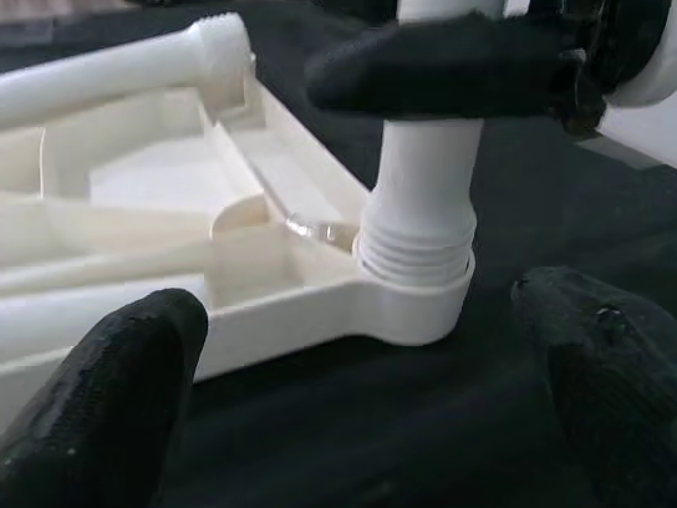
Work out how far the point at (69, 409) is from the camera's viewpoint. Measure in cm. 6.1 cm
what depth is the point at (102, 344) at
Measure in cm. 7.1 cm
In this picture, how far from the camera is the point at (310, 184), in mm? 356 mm
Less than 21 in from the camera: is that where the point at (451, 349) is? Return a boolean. true
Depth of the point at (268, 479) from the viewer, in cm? 19.4 cm
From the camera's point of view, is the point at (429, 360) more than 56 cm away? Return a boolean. false
